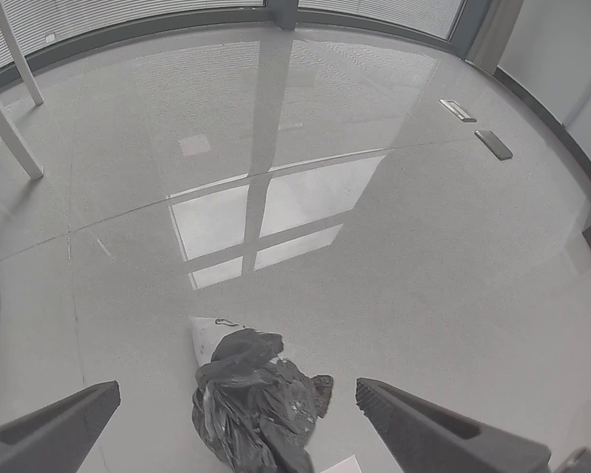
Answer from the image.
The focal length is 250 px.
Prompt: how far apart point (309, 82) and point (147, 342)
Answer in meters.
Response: 0.683 m.

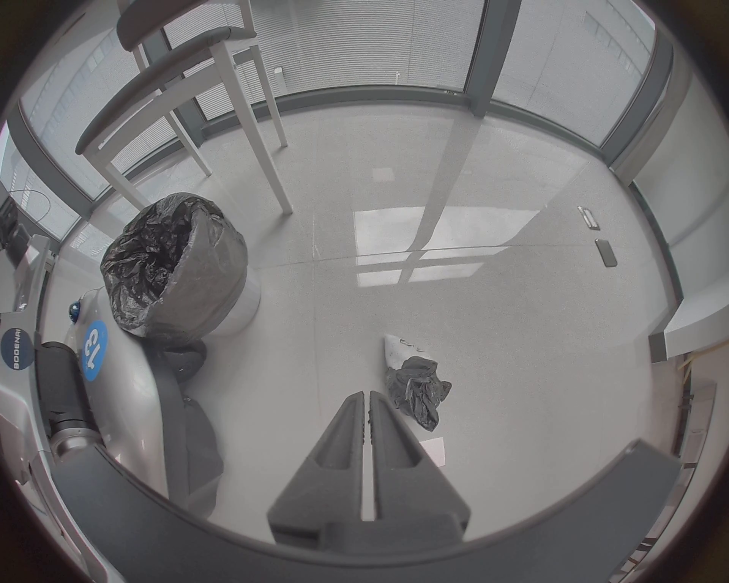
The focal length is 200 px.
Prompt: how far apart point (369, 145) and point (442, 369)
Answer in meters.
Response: 0.722 m.

